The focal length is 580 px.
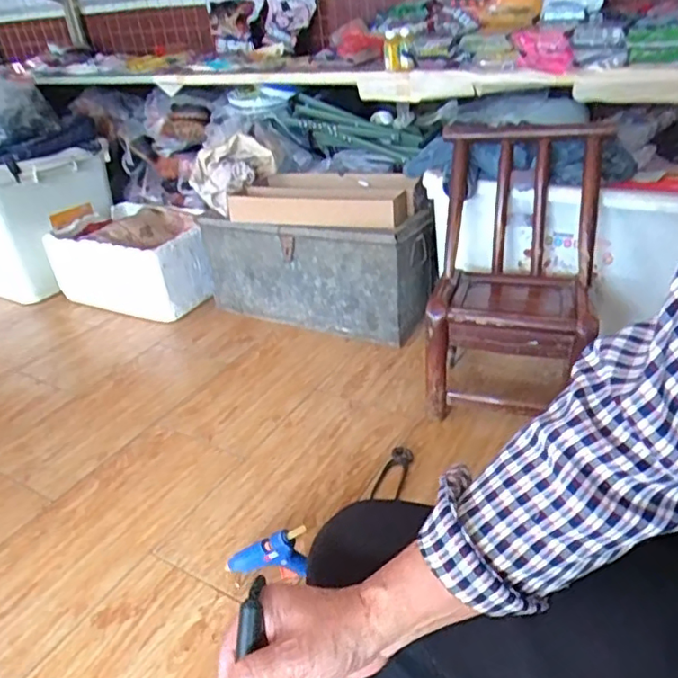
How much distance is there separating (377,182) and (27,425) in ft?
3.64

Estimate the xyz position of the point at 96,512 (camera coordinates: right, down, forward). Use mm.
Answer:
(-486, 349, 1160)

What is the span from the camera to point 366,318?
1571mm

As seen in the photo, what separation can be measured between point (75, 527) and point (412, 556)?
3.045 feet

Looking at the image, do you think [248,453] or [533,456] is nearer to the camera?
[533,456]

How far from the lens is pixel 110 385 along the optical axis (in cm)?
152.5

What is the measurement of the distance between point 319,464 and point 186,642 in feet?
1.41

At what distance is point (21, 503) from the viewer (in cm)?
118.9

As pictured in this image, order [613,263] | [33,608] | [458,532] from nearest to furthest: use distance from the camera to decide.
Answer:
[458,532] < [33,608] < [613,263]

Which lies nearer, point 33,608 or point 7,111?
point 33,608

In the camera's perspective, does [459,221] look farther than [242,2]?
No

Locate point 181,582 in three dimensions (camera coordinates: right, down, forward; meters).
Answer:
(-0.277, 0.426, 1.012)

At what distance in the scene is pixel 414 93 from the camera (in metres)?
1.50

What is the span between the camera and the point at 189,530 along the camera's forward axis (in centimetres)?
110.6

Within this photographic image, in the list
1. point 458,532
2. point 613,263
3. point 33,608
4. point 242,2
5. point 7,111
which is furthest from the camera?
point 242,2

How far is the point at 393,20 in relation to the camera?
5.130 ft

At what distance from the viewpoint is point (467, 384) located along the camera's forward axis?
1.44 metres

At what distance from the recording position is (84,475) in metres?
1.24

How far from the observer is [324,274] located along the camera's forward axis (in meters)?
1.55

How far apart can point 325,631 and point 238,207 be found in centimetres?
130.0

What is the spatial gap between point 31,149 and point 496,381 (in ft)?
4.75

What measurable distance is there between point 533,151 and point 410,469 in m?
0.74

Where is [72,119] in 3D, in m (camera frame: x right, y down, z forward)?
(-0.816, -0.673, 1.768)
